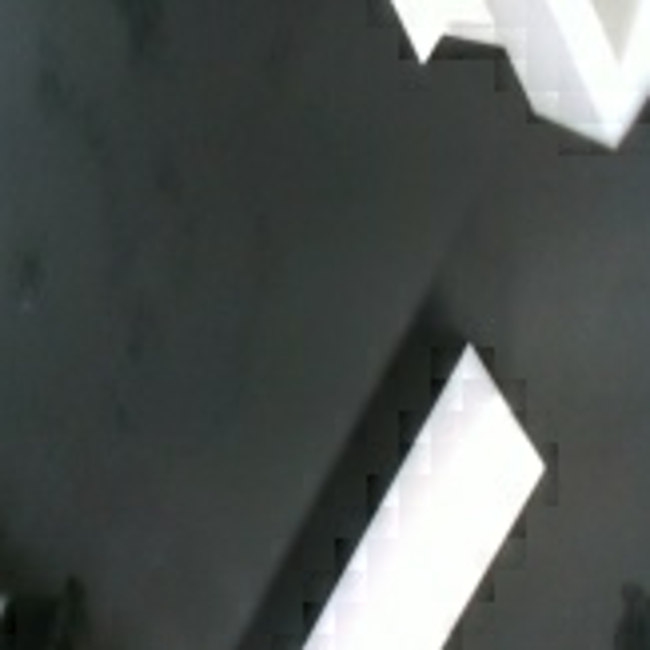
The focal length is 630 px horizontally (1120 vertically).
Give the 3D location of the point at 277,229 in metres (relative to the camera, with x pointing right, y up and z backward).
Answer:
(-0.016, 0.018, -0.209)

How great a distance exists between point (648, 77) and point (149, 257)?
0.520 feet

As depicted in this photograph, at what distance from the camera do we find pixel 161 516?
0.726 ft

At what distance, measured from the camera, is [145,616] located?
0.23m

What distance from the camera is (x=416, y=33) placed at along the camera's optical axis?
0.20 m

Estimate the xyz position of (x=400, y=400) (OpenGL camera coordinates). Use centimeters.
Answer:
(2.7, -1.5, -22.1)

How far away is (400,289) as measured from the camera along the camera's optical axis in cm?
21.5

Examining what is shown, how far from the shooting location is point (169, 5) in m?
0.20

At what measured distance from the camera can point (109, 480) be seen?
0.715 ft

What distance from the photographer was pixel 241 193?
0.21 meters

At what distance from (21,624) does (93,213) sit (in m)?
0.14

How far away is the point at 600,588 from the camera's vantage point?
23.9cm

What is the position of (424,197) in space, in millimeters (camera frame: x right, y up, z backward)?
(33, 24, -211)

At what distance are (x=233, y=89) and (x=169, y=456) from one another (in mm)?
75

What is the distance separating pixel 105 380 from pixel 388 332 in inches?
3.82

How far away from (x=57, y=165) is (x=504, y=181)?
146 millimetres

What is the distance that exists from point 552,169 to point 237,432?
0.387 feet

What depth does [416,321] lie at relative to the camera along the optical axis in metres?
0.22
